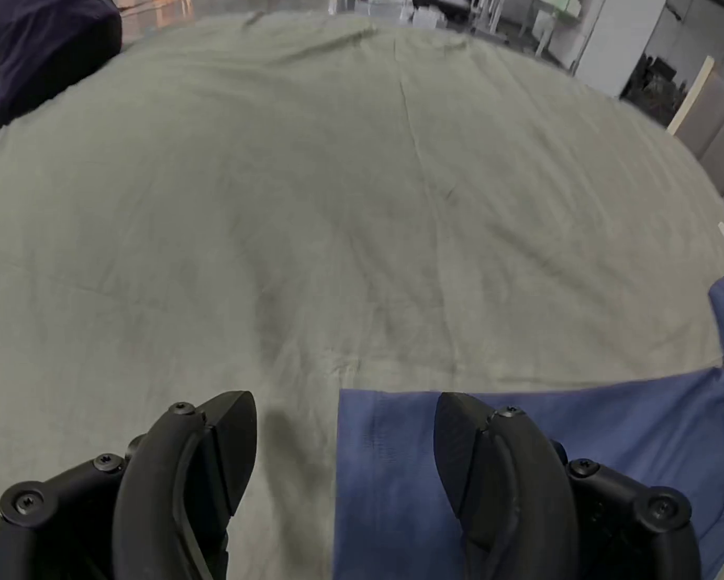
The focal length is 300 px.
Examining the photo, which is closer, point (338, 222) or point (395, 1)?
point (338, 222)

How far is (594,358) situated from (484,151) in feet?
0.648

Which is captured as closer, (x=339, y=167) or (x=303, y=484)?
(x=303, y=484)

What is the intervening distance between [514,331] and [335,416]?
0.356 ft

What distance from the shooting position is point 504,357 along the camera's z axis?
15.0cm

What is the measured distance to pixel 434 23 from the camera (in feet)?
6.156

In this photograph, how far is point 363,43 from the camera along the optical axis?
1.192 feet

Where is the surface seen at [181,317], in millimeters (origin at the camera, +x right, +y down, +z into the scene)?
(-94, 16, 137)

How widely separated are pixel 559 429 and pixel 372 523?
118mm

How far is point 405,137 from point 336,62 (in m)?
0.189

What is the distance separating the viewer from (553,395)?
14.4 centimetres

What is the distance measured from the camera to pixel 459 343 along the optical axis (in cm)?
15.1

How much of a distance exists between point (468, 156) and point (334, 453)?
242mm

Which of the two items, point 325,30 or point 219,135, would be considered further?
point 325,30

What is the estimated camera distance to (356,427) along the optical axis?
12.5cm

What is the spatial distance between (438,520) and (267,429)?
8.9cm

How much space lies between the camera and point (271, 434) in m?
0.119

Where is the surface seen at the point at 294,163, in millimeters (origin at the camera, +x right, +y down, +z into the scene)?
(-49, -92, 201)

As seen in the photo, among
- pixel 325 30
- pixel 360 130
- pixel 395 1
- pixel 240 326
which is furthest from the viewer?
pixel 395 1

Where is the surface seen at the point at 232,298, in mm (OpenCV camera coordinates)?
(-67, 5, 147)

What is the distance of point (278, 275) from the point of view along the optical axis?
0.156 meters

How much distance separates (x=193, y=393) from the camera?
4.78 inches

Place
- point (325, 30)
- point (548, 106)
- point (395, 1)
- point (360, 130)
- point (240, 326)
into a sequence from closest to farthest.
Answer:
1. point (240, 326)
2. point (360, 130)
3. point (548, 106)
4. point (325, 30)
5. point (395, 1)
